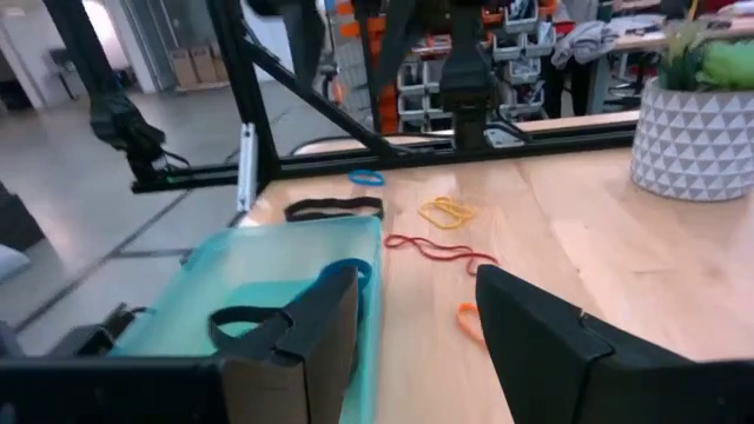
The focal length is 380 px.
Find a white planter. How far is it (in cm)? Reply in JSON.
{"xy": [692, 153], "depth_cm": 42.3}
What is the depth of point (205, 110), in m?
4.711
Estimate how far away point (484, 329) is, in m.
0.099
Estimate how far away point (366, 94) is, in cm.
256.7
